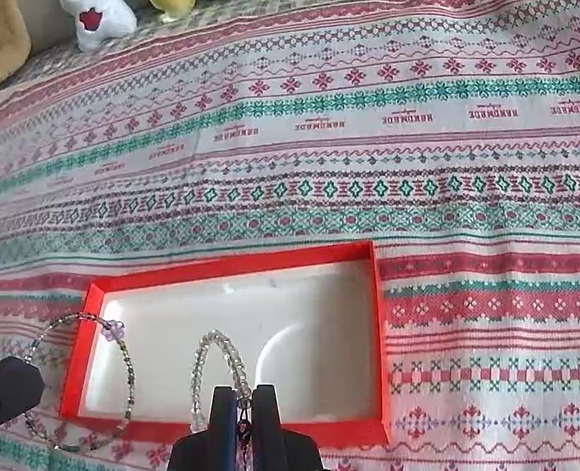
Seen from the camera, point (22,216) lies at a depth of 0.383 meters.
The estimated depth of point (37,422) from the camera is 0.258 meters.
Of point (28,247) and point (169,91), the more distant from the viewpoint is point (169,91).
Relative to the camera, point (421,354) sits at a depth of 0.229 meters.
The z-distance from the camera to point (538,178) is 0.274 meters.
